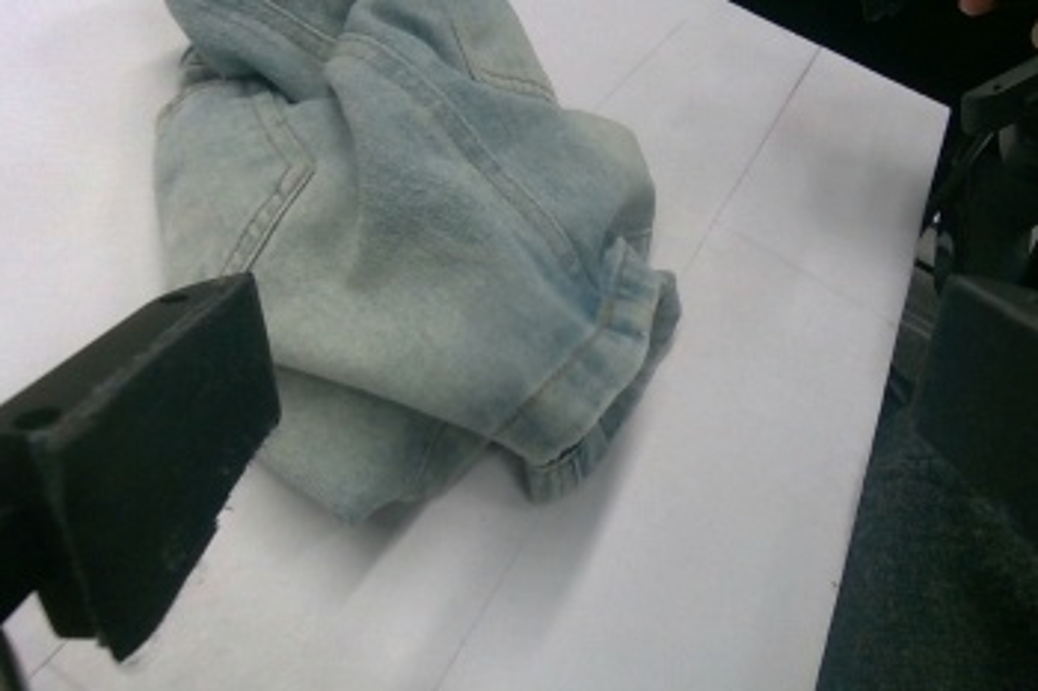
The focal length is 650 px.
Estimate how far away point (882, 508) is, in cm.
25.0
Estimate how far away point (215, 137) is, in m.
0.224
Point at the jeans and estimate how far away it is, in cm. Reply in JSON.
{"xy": [434, 223], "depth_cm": 18.8}
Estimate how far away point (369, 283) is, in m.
0.195
